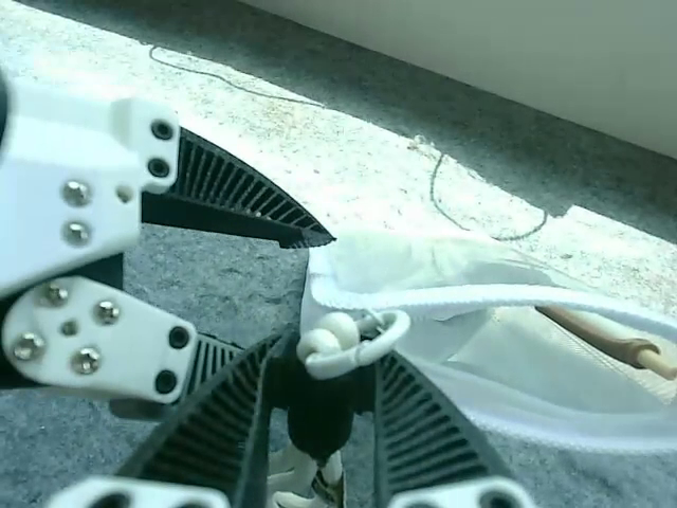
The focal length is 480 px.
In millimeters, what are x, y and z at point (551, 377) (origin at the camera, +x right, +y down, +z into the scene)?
(114, 70, 272)

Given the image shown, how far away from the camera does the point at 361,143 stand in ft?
1.357

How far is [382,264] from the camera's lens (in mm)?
317

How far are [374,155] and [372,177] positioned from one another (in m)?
0.028

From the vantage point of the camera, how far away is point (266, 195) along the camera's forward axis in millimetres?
156

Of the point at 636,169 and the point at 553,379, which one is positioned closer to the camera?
the point at 553,379

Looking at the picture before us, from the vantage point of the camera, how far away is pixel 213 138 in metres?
0.399

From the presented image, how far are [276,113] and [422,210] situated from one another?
0.541ft

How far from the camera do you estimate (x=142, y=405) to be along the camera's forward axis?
117mm

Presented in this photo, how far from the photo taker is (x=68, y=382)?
97 mm

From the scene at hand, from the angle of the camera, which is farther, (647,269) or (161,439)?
(647,269)

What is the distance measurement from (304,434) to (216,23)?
52.4 centimetres

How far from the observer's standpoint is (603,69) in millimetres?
421

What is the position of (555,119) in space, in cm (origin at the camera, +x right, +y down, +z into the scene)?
(19.9, -13.2, 46.5)

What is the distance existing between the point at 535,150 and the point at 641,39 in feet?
0.386

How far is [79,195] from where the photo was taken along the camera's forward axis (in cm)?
10.2

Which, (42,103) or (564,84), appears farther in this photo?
(564,84)

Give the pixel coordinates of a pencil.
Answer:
[603, 331]
